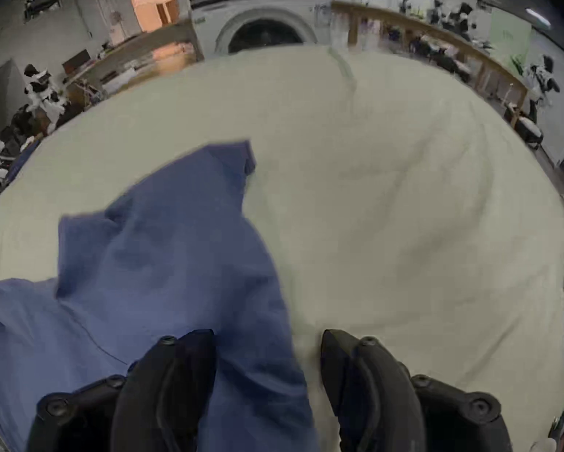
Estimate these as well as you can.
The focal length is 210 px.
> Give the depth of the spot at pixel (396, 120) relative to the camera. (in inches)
8.3 in
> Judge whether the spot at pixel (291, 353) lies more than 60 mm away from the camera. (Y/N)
Y
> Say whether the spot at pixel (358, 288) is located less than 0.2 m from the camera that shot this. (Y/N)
Y
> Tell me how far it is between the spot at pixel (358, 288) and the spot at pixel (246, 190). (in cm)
11.0 cm
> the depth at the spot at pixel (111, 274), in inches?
6.9 in
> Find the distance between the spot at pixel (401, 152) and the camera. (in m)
0.180 m
